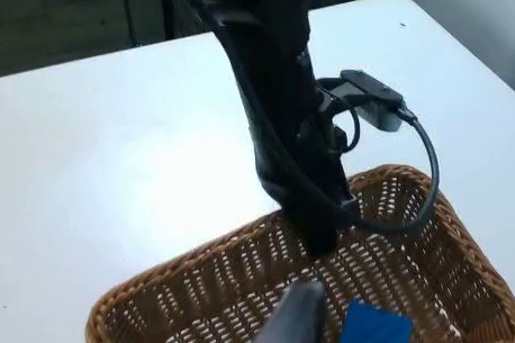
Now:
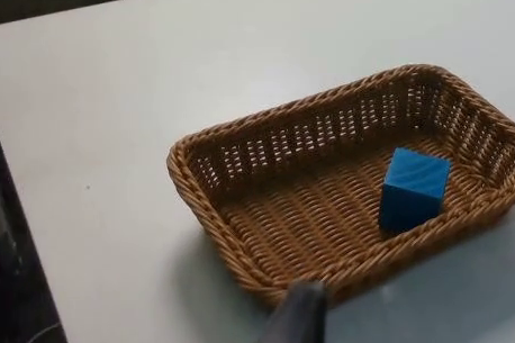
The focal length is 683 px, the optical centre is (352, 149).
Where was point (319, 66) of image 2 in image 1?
hidden
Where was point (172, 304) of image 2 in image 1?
out of view
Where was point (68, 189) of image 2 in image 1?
out of view
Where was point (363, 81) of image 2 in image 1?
hidden
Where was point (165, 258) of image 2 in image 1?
out of view
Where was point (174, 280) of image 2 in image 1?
out of view
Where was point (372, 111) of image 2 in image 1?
hidden
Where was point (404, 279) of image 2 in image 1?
out of view
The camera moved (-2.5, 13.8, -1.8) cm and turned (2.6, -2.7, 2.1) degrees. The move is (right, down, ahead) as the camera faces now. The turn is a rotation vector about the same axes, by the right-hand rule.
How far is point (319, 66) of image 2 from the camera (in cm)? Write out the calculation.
Match in image 1: hidden, so can't triangulate
Estimated depth ≈ 79.7 cm
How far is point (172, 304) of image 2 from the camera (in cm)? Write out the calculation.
Match in image 1: out of view, so can't triangulate
Estimated depth ≈ 53.0 cm
